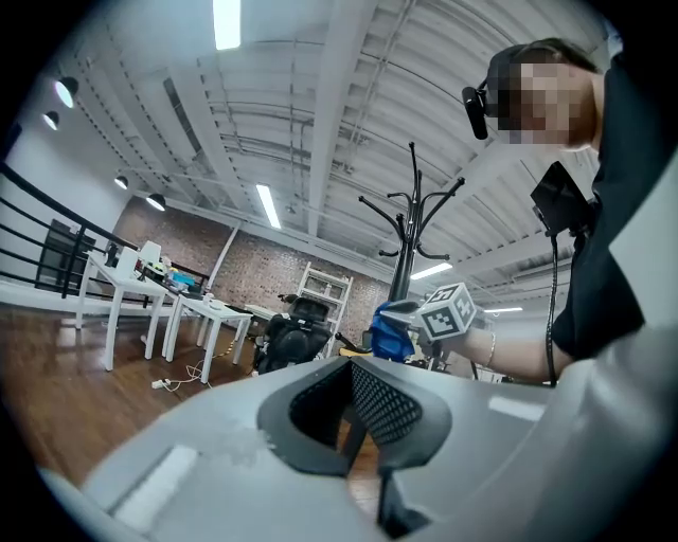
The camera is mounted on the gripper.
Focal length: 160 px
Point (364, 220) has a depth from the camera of 3.0 meters.
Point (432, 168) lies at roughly 1.5 meters from the camera.
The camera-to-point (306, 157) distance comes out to 1.9 meters.
